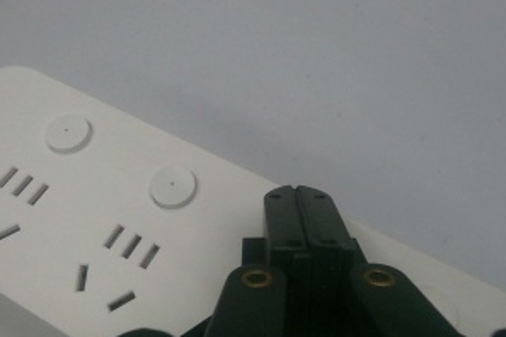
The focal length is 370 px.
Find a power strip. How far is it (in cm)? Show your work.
Location: (94, 217)
Edge pixels: (24, 306), (115, 112)
Span in the image = √((115 − 24)² + (306 − 112)²) = 214 px
True span ≈ 6.7 cm
Distance from the camera = focal length × true span ÷ span in the image = 370 × 6.7 ÷ 214 = 11.6 cm
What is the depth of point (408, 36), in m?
0.190
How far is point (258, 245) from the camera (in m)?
0.088
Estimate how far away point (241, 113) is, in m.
0.167
